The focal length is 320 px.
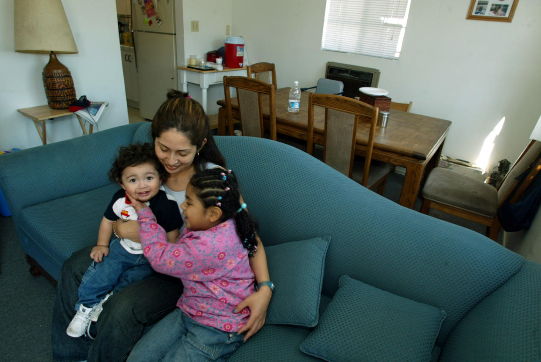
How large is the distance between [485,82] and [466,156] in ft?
2.24

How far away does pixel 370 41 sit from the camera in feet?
10.7

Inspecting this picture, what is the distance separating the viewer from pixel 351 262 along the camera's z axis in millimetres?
1233

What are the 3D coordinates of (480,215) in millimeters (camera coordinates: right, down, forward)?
(1306, 214, 1989)

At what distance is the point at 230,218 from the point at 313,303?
1.35 ft

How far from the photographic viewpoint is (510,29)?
2.61 meters

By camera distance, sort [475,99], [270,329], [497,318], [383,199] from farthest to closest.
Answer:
[475,99] > [383,199] > [270,329] > [497,318]

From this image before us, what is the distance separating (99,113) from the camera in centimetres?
262

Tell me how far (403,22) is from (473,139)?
1286mm

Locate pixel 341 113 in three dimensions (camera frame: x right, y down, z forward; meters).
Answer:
(0.42, -0.40, 1.89)

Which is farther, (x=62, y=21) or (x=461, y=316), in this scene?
(x=62, y=21)

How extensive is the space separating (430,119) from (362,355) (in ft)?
7.34

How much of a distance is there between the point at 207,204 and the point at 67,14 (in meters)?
2.55

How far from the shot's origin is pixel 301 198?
136 centimetres

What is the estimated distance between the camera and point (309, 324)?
107 centimetres

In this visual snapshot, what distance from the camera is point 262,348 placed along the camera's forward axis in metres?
1.04

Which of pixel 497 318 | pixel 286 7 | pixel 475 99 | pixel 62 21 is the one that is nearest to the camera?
pixel 497 318

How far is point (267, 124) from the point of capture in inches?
98.4

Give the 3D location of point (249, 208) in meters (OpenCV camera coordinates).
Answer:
(-0.10, 0.13, 1.46)

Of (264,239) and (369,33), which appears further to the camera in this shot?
(369,33)

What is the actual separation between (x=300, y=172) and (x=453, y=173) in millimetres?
1492

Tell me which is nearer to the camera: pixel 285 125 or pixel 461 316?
pixel 461 316

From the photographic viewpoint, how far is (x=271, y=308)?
1125 millimetres
